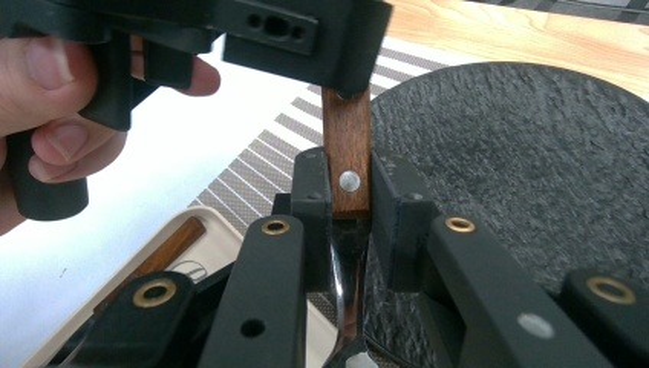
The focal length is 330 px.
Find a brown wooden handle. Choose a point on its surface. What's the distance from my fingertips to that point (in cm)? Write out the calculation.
Where the fingertips would meet: at (350, 203), depth: about 11.2 cm
Brown wooden handle: at (348, 131), depth: about 8.6 cm
Ahead = object depth - fingertip depth = 8.6 - 11.2 = -2.6 cm
Right of the fingertips: about -0.3 cm
Down from the fingertips: about -2.0 cm
Distance = sqrt(ahead^2 + right^2 + down^2) = sqrt((-2.6)^2 + (-0.3)^2 + (-2.0)^2) = 3.3 cm
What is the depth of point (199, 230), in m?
0.260
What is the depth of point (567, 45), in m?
0.283
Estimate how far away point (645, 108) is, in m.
0.184
